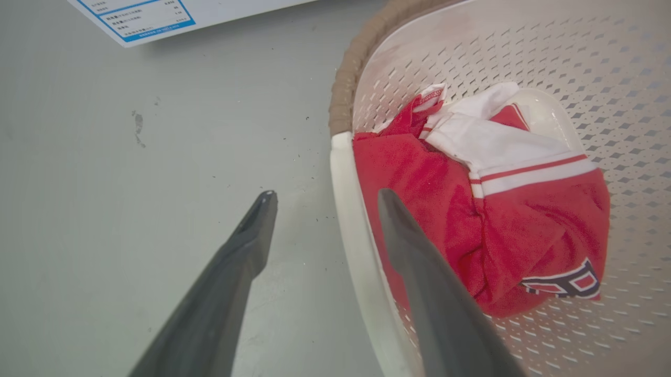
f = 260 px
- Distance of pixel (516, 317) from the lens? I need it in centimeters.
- 21.2 centimeters.
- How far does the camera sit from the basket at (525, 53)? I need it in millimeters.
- 224 millimeters.
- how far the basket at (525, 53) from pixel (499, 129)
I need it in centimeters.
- 7.3 centimeters.
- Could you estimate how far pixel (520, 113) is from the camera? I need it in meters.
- 0.268 meters.
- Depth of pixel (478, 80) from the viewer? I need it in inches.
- 9.8 inches.
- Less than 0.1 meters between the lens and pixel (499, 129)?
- No.
